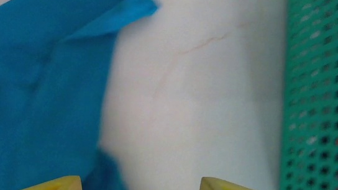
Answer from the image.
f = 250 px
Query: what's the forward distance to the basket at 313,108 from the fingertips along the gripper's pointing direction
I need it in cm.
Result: 9.5
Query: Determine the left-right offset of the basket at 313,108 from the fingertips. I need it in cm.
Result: 13.2 to the right
